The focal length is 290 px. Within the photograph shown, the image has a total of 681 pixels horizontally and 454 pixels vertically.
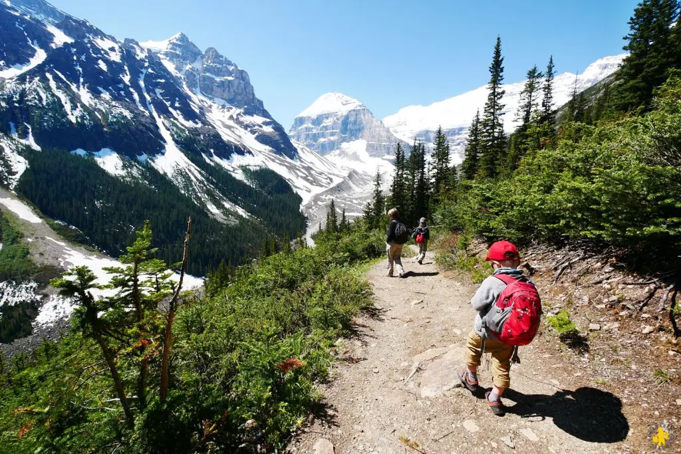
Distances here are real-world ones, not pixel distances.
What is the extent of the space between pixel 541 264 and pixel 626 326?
122 inches

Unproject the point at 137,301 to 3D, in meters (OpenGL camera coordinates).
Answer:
(-2.31, -0.85, -3.34)

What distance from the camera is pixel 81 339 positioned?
404cm

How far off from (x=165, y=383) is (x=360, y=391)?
307cm

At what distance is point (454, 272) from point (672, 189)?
21.5 feet

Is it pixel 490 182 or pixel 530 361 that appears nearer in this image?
pixel 530 361

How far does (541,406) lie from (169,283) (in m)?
5.15

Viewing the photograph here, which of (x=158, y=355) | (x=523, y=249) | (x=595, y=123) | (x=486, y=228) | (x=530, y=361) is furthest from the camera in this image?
(x=595, y=123)

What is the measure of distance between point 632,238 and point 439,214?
13857mm

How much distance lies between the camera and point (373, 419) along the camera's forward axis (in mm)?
4355

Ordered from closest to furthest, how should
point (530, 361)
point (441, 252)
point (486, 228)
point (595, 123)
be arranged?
point (530, 361), point (486, 228), point (441, 252), point (595, 123)

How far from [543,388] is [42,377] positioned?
12.5 metres

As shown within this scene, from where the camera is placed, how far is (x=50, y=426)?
10.7 ft

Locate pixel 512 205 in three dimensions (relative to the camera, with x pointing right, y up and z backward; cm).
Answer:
(578, 72, -983)

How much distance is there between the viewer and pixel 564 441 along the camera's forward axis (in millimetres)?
3447

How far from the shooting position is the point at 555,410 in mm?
3932

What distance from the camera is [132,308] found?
11.0 feet

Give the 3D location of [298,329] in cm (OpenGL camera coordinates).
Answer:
(-103, -250, -712)

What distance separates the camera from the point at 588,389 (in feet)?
13.8

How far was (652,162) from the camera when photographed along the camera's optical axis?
204 inches

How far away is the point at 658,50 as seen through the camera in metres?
31.4

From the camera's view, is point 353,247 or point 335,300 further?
point 353,247

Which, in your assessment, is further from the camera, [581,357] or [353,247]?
[353,247]
